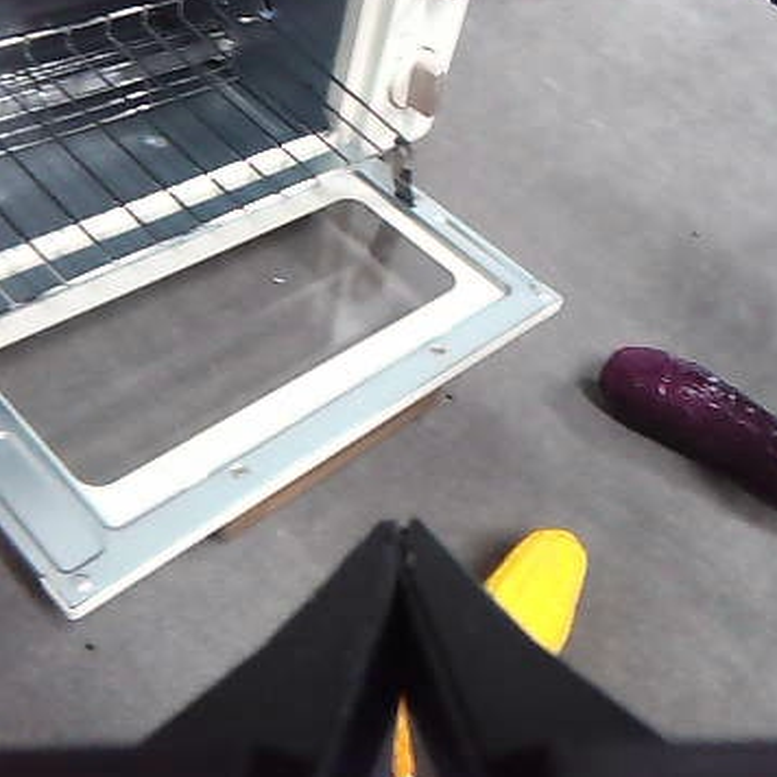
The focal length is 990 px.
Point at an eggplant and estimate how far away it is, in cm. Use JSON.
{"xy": [660, 396], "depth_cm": 51.0}
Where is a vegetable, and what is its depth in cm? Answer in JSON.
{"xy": [535, 583], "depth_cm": 40.6}
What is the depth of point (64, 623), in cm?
39.6
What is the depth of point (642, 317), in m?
0.597
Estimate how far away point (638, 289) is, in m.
0.614
